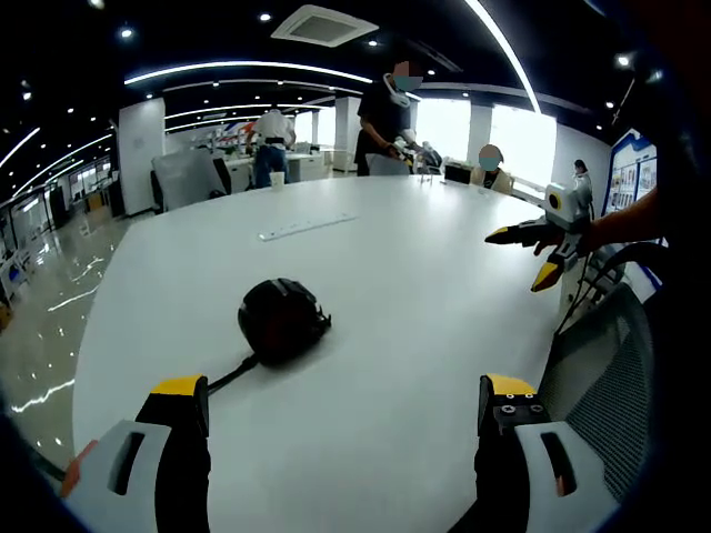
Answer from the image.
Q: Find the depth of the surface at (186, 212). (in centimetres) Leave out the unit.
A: 72.5
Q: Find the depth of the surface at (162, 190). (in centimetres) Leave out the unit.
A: 73.2
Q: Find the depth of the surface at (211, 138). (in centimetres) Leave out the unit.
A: 423.8
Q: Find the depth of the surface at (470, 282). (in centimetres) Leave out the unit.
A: 39.2
